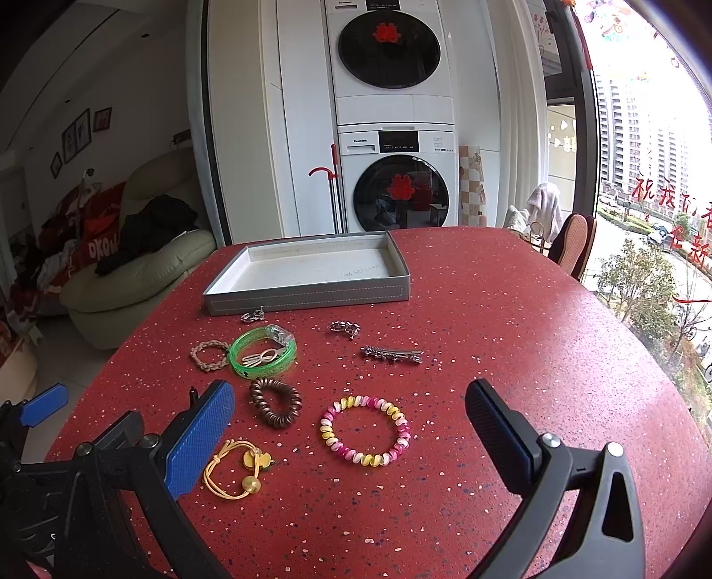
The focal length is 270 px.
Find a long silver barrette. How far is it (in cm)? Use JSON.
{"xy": [392, 354], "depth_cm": 26.6}
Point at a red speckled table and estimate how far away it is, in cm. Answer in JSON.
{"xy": [512, 312], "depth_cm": 31.5}
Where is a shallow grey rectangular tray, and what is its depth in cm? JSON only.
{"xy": [307, 299], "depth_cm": 36.0}
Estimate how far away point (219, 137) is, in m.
0.93
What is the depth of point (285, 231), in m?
1.20
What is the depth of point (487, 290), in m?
0.37
